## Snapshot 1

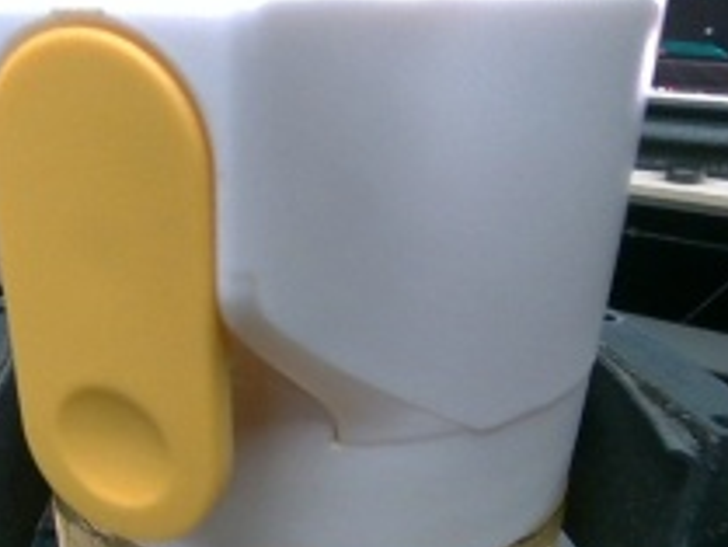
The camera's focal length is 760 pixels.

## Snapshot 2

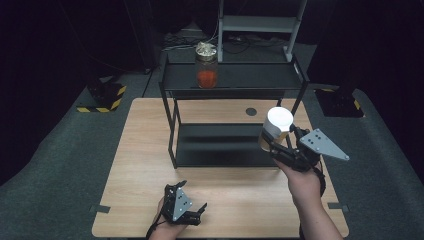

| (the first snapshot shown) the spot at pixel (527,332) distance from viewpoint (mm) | 67 |
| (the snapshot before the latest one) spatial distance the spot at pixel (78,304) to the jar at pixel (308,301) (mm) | 17 |
